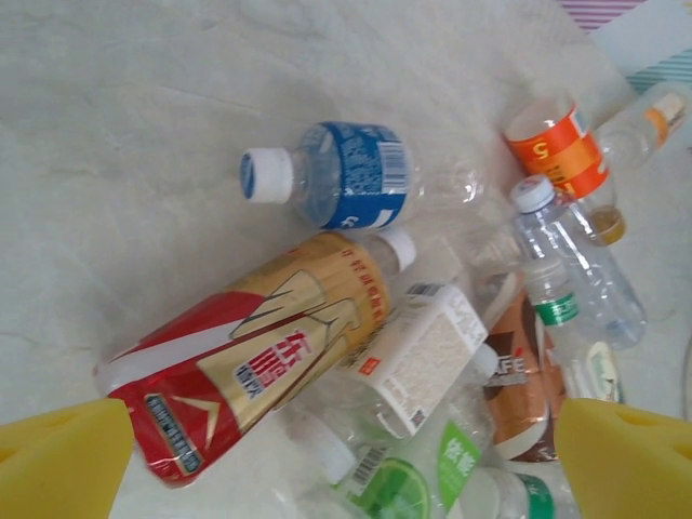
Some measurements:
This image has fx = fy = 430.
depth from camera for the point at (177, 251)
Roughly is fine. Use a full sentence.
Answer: Looking through the camera, the point at (177, 251) is about 24 cm away.
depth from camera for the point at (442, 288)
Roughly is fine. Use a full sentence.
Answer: Looking through the camera, the point at (442, 288) is about 25 cm away.
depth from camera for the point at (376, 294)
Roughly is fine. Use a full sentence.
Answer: Looking through the camera, the point at (376, 294) is about 23 cm away.
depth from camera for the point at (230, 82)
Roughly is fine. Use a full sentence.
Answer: Looking through the camera, the point at (230, 82) is about 26 cm away.
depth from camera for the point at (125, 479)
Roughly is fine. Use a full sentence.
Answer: Looking through the camera, the point at (125, 479) is about 21 cm away.
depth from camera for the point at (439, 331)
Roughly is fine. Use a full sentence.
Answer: Looking through the camera, the point at (439, 331) is about 24 cm away.
